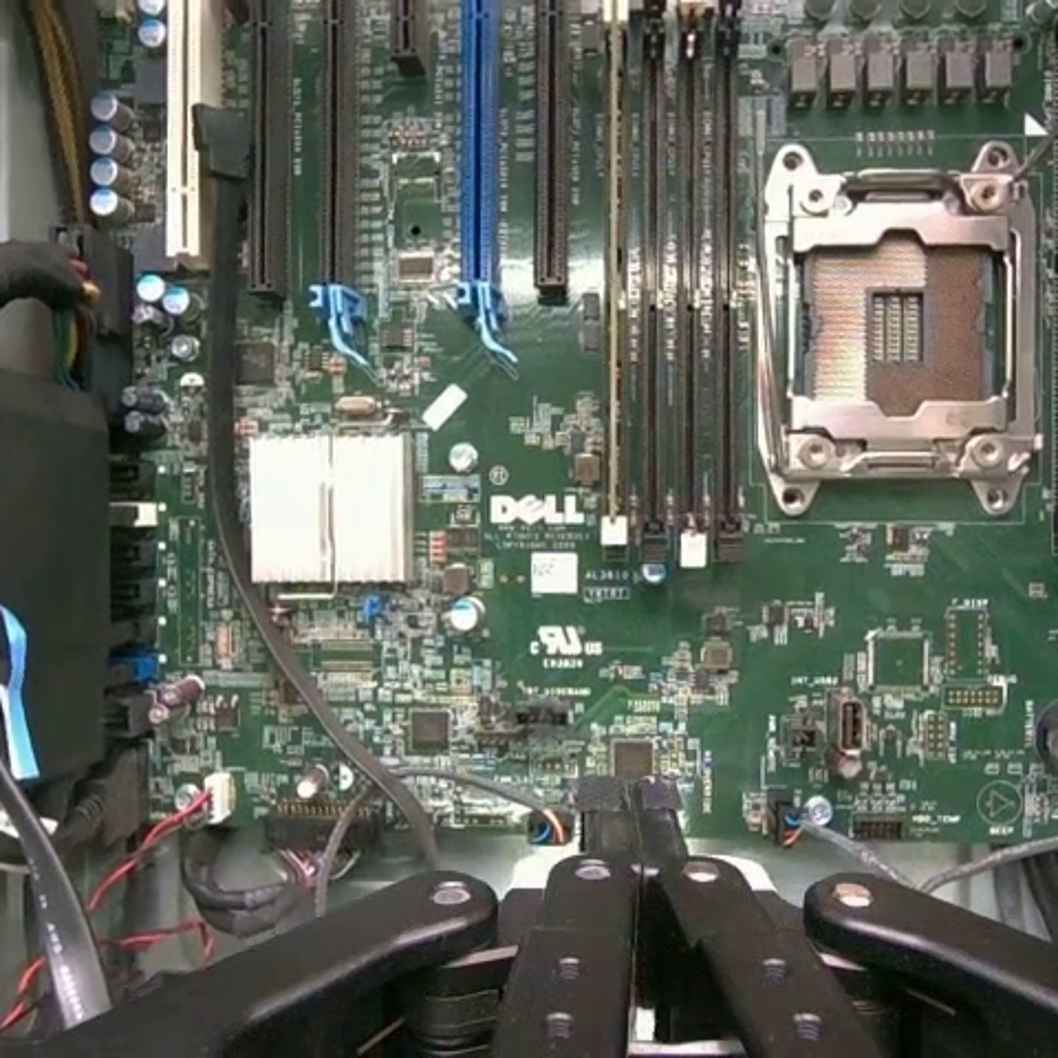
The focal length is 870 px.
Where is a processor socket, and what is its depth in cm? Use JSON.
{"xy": [895, 307], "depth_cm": 23.9}
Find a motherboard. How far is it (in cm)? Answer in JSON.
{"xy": [704, 384], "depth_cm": 24.2}
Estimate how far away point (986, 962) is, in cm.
8.7
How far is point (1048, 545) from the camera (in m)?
0.239
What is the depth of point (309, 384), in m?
0.252
